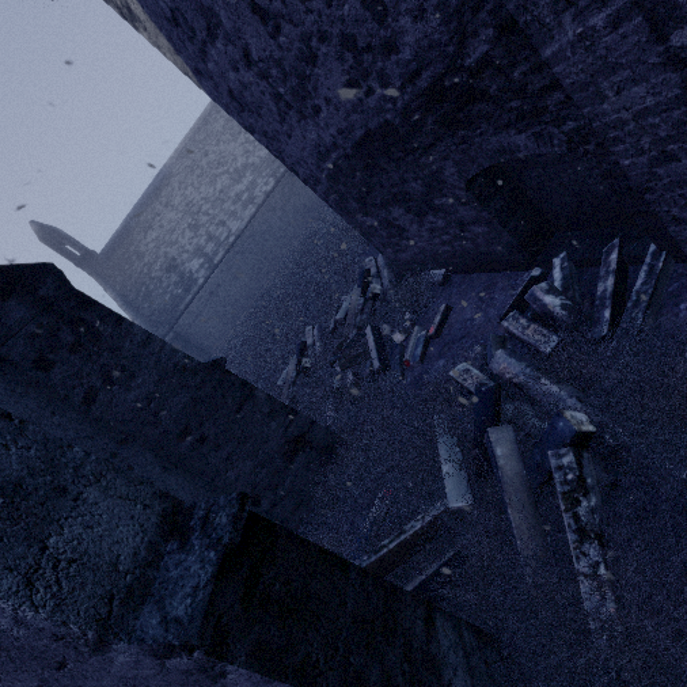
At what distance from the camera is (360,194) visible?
6397 mm

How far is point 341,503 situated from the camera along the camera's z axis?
4.98 metres

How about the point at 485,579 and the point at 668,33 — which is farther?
the point at 485,579

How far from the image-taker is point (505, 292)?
5408 millimetres

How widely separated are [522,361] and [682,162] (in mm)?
1983

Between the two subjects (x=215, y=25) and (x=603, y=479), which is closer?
(x=603, y=479)

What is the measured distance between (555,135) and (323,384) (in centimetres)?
521

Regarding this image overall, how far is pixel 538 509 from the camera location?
2.79 metres

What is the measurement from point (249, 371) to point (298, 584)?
36.6 ft

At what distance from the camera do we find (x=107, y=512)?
1.66m

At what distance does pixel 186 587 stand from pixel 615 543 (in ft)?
7.42

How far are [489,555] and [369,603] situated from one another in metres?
1.19

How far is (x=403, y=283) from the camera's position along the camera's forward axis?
24.4ft

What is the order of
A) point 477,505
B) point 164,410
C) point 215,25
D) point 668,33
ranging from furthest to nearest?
point 215,25
point 164,410
point 477,505
point 668,33

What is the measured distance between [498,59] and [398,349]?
3940 mm

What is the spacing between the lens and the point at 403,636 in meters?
2.02

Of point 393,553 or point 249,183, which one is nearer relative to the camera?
point 393,553

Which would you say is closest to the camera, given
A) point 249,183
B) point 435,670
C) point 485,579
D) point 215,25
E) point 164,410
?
point 435,670

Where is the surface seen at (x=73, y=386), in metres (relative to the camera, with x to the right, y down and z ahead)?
(-2.66, 0.43, 4.21)

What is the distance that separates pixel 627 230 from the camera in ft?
13.8

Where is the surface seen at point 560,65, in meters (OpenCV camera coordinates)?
(0.89, -1.14, 1.92)

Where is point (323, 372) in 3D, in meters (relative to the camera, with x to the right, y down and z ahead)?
(-0.36, 0.55, 7.85)

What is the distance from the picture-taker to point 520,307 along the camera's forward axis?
184 inches
